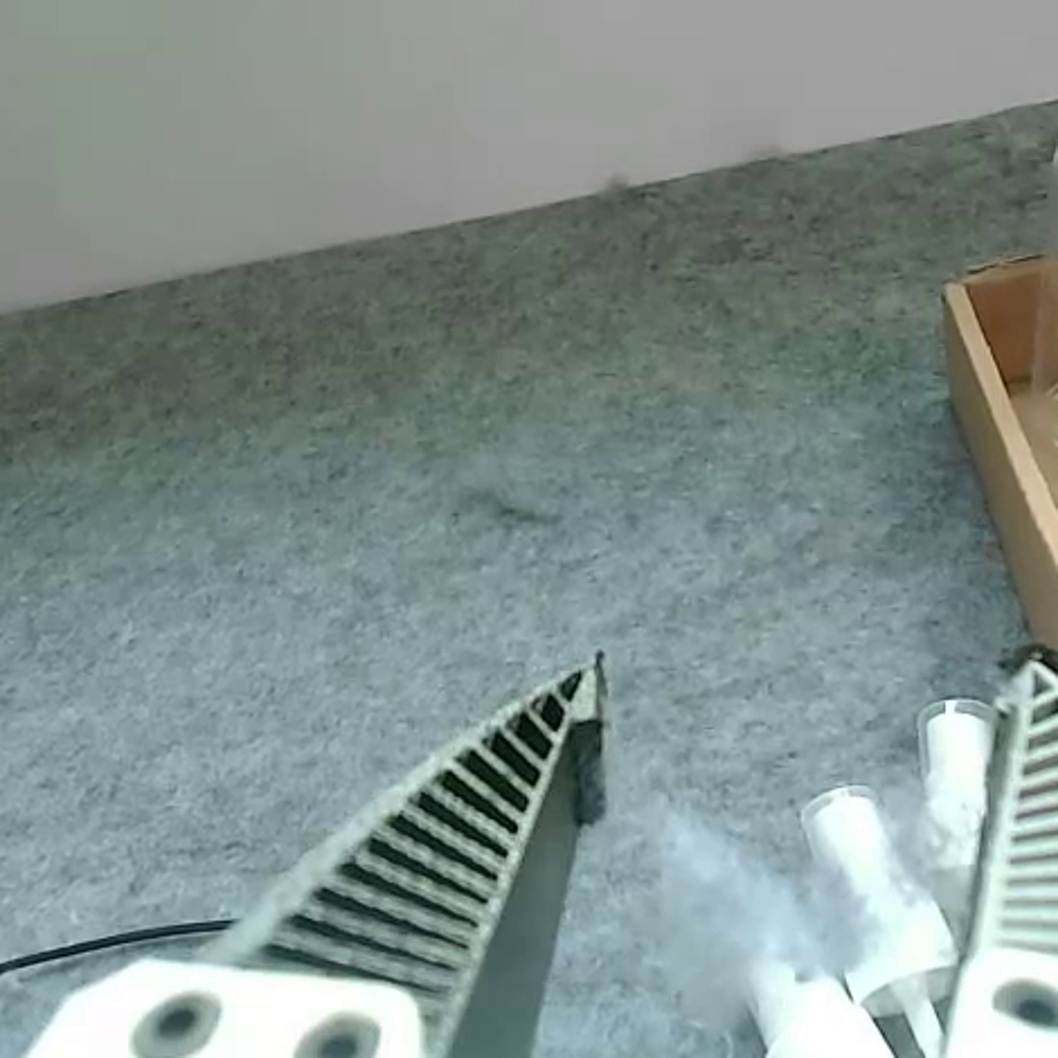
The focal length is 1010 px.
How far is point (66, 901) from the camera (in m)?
0.26
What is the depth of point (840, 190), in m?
0.40
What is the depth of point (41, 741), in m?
0.30
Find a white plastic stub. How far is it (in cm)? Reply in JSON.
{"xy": [906, 939], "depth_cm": 19.3}
